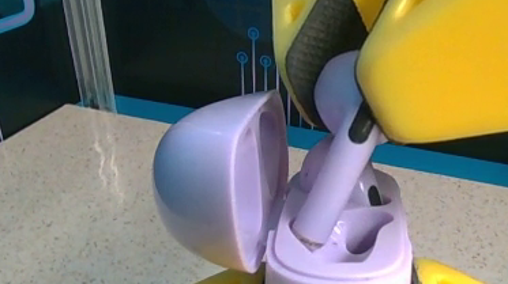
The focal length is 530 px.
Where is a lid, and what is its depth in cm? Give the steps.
Location: (222, 156)
Edges: (221, 102), (221, 265)
Size in pixels = 265 - 102 = 163 px
Actual size ≈ 2.5 cm
Depth = focal length * actual size / size in pixels = 530 * 2.5 / 163 = 8.1 cm
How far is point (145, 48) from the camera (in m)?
0.814
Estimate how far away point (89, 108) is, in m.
0.803
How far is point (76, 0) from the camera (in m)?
0.777
